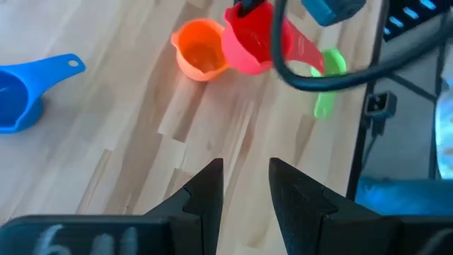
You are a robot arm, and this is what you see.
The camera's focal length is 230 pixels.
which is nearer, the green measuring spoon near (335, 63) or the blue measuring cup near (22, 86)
the blue measuring cup
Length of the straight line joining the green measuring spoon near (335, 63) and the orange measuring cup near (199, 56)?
26 cm
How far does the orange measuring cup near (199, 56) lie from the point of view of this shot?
38 cm
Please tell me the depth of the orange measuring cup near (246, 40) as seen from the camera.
27 cm
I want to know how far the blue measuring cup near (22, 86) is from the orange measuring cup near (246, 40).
29 cm
